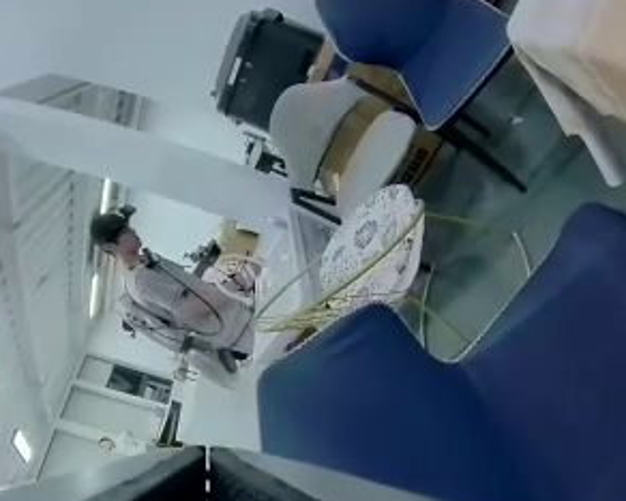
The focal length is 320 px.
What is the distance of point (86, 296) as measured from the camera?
12.615ft

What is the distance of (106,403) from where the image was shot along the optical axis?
12.222ft

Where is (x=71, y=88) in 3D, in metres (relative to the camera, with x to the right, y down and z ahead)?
(-1.960, -1.510, 2.184)

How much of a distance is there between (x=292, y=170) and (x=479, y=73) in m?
0.784

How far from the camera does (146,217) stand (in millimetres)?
4441

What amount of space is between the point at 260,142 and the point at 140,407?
4058mm

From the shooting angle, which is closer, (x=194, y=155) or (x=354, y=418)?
(x=354, y=418)

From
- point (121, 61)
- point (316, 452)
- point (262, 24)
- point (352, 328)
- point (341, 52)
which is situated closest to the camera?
point (316, 452)

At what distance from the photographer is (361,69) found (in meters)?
1.239

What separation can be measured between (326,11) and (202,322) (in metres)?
1.422

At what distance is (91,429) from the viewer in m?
3.391

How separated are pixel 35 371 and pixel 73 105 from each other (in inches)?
127.79

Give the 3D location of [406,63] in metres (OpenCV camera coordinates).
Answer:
(0.359, -0.667, 1.145)

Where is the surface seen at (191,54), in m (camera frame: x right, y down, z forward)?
(-0.731, -1.357, 1.953)

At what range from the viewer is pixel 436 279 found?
1.325 metres

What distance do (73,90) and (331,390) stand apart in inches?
125.66

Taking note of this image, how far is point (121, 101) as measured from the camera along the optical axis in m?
3.669

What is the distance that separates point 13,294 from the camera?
2225 mm

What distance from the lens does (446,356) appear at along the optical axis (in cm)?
113.0

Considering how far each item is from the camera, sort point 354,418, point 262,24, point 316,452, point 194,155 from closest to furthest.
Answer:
point 316,452
point 354,418
point 262,24
point 194,155

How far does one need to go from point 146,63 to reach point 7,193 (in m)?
1.415
